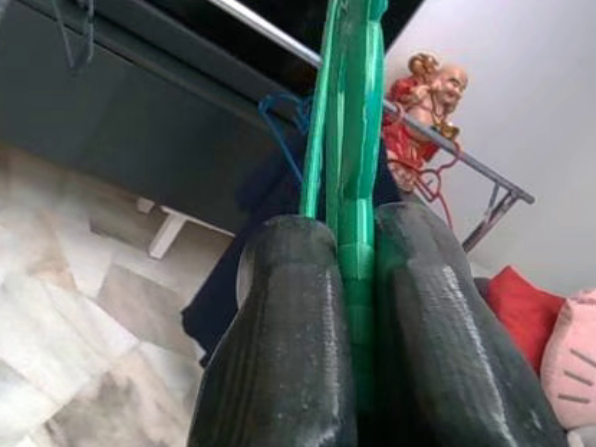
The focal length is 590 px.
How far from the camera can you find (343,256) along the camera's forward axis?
0.264ft

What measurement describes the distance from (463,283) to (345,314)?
0.015 meters

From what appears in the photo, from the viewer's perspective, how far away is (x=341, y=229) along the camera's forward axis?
84 mm

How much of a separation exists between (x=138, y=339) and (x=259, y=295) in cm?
137.5

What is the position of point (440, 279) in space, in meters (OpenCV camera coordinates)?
(0.017, 0.007, 0.070)

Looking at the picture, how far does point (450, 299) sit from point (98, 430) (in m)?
1.178

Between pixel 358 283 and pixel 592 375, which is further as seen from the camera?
pixel 592 375

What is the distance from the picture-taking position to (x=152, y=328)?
1430mm

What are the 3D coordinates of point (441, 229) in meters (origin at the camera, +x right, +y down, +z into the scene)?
(0.022, 0.001, 0.088)

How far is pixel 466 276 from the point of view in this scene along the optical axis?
7.5cm

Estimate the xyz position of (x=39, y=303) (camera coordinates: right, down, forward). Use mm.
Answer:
(-566, 175, 1275)

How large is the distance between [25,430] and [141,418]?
0.763 ft

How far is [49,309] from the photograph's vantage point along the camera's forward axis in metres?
1.276

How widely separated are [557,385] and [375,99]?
1.494 meters

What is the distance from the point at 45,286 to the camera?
132.6 cm

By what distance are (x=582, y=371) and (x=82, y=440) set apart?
1.118 meters

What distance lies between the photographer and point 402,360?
0.203 ft

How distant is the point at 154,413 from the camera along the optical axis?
1.220 metres

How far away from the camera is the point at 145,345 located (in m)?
1.363
